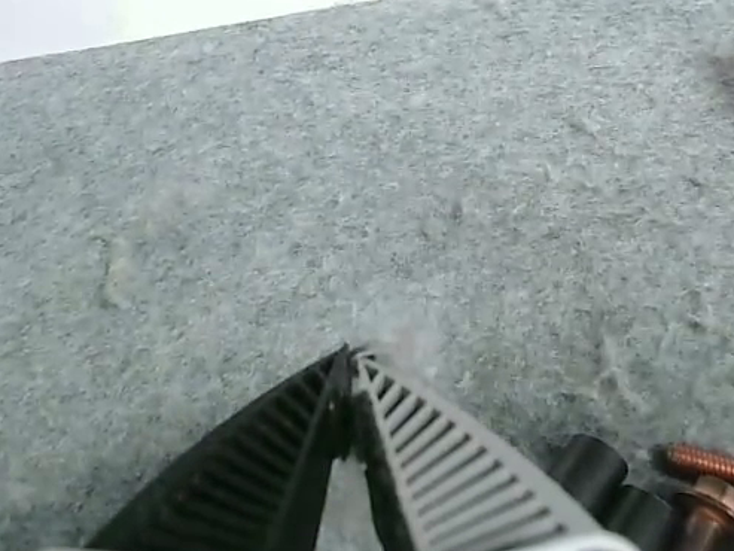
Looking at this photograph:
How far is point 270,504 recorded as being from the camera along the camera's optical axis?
0.297ft

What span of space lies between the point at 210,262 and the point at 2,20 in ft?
0.783

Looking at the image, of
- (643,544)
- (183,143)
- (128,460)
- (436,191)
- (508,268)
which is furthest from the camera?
(183,143)

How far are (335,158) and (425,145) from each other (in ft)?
0.137

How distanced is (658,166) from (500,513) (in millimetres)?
232

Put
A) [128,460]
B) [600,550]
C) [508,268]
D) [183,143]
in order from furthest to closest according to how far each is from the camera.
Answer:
[183,143] > [508,268] > [128,460] > [600,550]

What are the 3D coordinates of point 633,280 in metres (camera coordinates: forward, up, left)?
(0.239, -0.002, -0.096)

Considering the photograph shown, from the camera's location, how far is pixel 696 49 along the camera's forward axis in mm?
331

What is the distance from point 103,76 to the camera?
1.258ft

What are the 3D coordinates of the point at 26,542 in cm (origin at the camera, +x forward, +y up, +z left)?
(20.5, -7.9, 10.1)

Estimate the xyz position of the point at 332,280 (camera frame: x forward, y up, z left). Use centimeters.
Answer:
(25.9, -0.2, 1.3)

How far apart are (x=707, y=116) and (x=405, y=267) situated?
0.158m

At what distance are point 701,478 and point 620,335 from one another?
56 millimetres

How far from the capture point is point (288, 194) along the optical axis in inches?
11.68

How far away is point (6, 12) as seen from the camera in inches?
15.46

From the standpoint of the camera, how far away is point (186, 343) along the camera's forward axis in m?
0.247

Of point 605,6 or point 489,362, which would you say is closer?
point 489,362

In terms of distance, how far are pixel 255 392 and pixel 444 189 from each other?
11.8 centimetres

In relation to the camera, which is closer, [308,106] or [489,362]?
[489,362]

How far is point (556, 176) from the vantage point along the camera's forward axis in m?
0.282

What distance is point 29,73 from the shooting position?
0.396m

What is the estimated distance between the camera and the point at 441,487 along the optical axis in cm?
9.1

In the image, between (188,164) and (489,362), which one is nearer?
(489,362)
